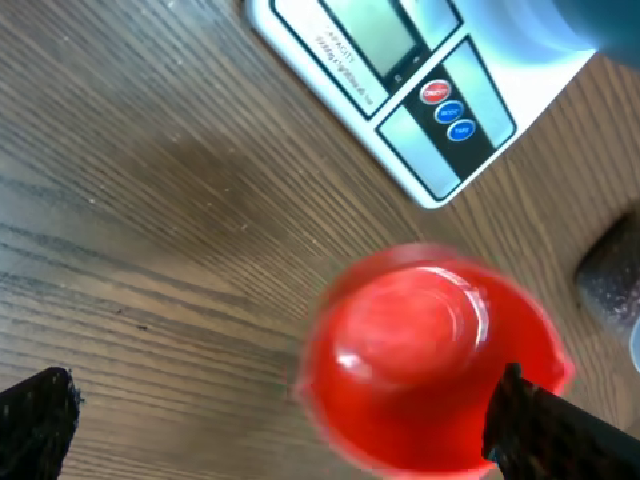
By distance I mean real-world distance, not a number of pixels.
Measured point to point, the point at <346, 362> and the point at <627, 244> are three hundred thirty millimetres apart.
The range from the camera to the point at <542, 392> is eighty-six millimetres.
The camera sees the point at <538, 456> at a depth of eighty-five millimetres.
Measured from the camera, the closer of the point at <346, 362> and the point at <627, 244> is the point at <346, 362>.
